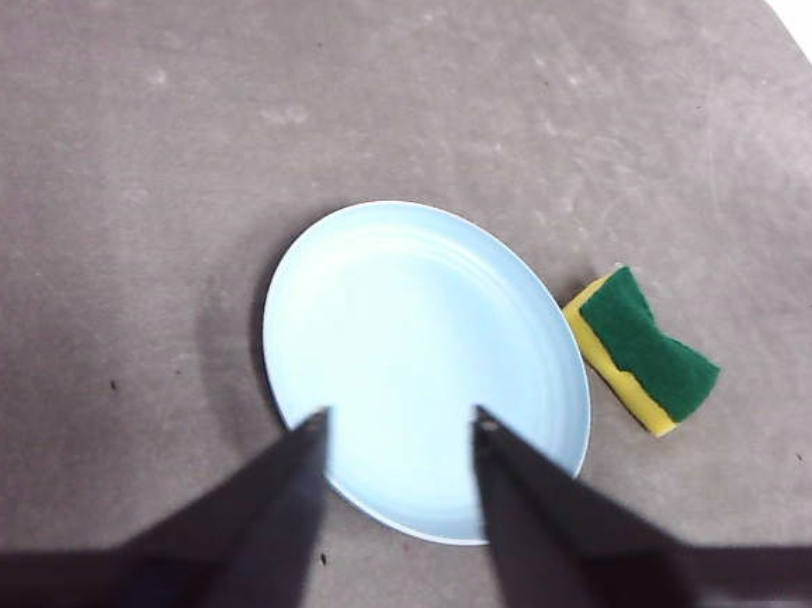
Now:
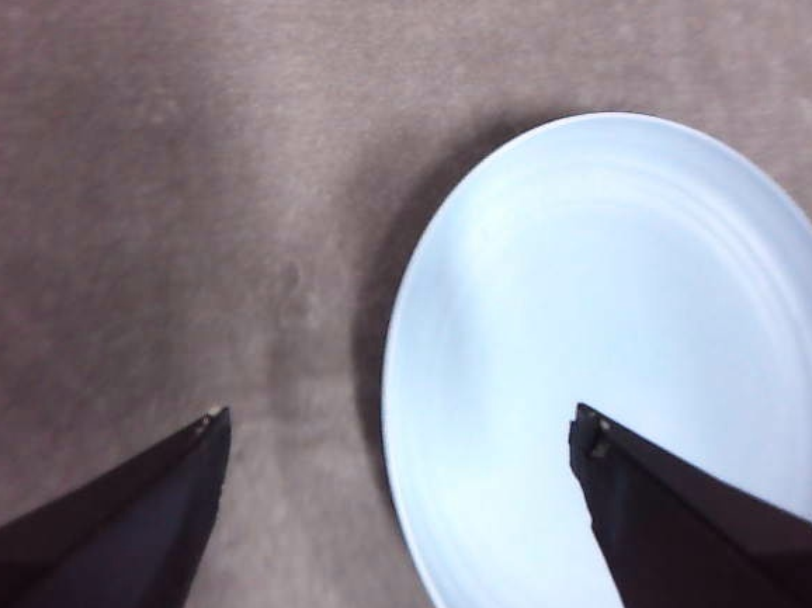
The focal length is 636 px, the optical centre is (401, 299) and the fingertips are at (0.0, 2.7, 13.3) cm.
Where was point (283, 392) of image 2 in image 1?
[205, 340]
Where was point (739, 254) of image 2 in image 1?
[491, 287]
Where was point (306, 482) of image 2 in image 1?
[219, 390]
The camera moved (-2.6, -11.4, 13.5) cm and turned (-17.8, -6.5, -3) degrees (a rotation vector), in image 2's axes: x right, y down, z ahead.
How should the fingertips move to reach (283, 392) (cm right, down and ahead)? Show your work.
Match in image 1: (205, 340)
Lens distortion: small
Without the rotation = (205, 340) rotated by (17.8, 6.5, 3) degrees = (281, 132)
Shift in y = 132 - 392 = -260 px
Pixels from centre = 132 - 299 = -167 px
Depth = (focal length * move down - pixels from centre * move ahead) / shift = (636 * (-11.4) - (-167) * 13.5) / (-260) = (-7250.4 - (-2254.5)) / (-260) = -4995.9 / (-260) = 19.2 cm
Right of the camera = (x - centre x) * depth / focal length = (283 - 401) * 19.2 / 636 = -3.6 cm
Down from the camera = (y - centre y) * depth / focal length = (392 - 299) * 19.2 / 636 = 2.8 cm
Offset = (right, down, depth) - fingertips = (-3.6, 2.8, 19.2) - (0.0, 2.7, 13.3) = (-3.6, 0.1, 5.9) cm
Would closing now pinch that exact spot? no
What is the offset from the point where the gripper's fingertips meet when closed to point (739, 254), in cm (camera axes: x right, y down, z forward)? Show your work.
Match in image 1: (491, 287)
Lens distortion: small
Without the rotation = (491, 287) rotated by (17.8, 6.5, 3) degrees = (580, 86)
Shift in y = 86 - 254 = -168 px
Pixels from centre = 86 - 299 = -213 px
Depth = (focal length * move down - pixels from centre * move ahead) / shift = (636 * (-11.4) - (-213) * 13.5) / (-168) = (-7250.4 - (-2875.5)) / (-168) = -4374.9 / (-168) = 26.0 cm
Right of the camera = (x - centre x) * depth / focal length = (739 - 401) * 26.0 / 636 = 13.8 cm
Down from the camera = (y - centre y) * depth / focal length = (254 - 299) * 26.0 / 636 = -1.8 cm
Offset = (right, down, depth) - fingertips = (13.8, -1.8, 26.0) - (0.0, 2.7, 13.3) = (13.8, -4.5, 12.7) cm
Would closing now pinch that exact spot? no
